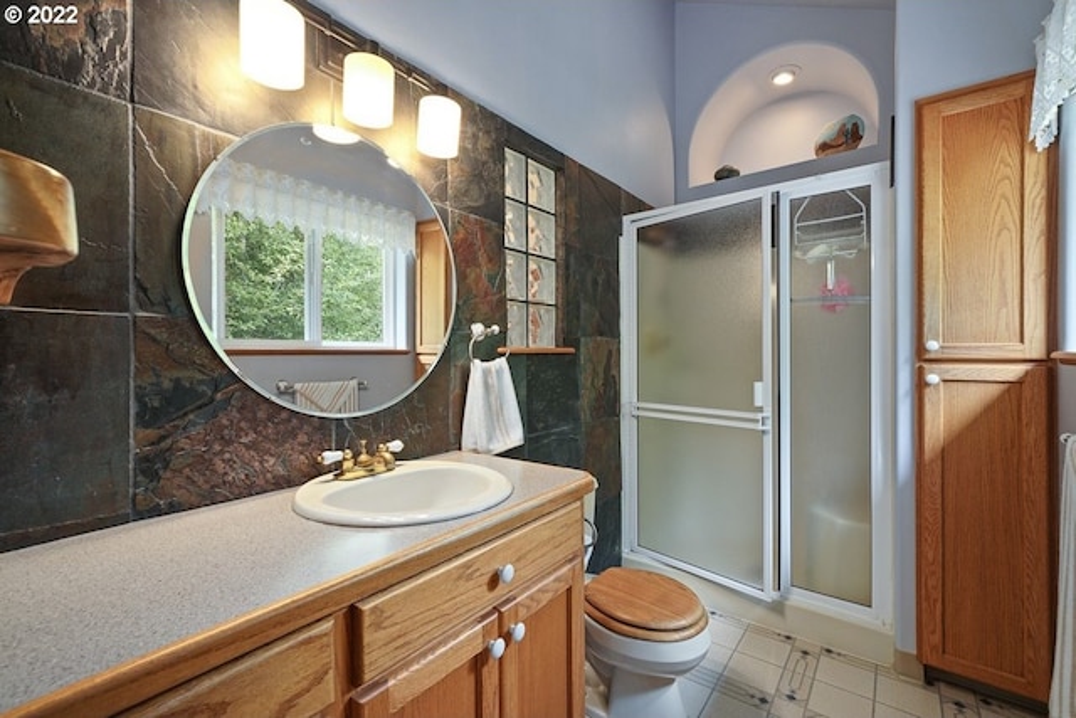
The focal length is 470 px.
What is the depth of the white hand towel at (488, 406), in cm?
151.3
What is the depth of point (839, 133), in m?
2.498
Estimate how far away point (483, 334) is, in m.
1.542
